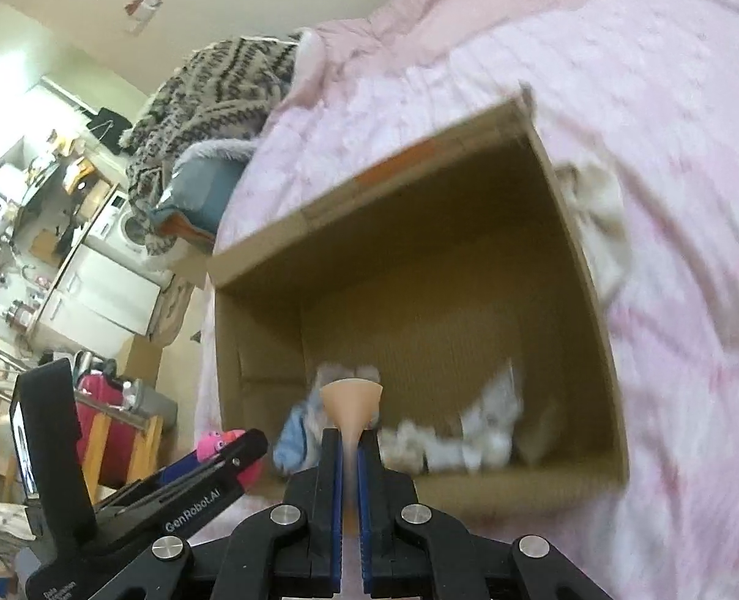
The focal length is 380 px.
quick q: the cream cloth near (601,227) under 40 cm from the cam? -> Yes
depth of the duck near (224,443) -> 20.8 cm
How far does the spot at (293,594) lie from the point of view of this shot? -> 5.8 cm
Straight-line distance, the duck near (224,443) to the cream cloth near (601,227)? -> 32.1 cm
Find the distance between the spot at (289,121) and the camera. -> 78.6 cm
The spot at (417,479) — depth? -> 24.2 cm
